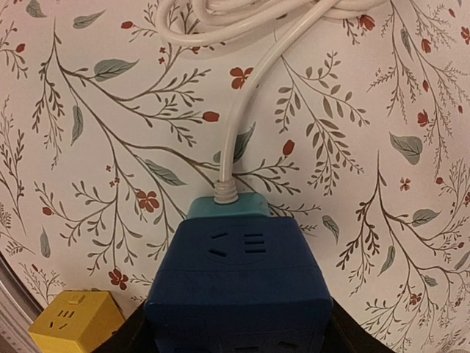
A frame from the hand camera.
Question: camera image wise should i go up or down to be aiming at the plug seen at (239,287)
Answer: up

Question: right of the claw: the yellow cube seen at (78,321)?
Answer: no

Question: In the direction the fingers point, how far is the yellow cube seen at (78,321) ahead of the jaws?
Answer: 1.5 cm

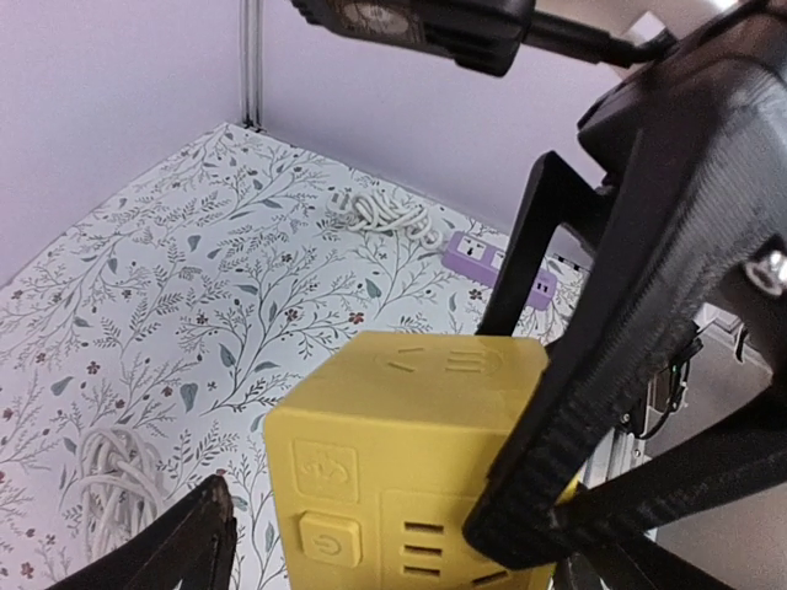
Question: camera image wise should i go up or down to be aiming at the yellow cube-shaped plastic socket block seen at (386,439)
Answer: up

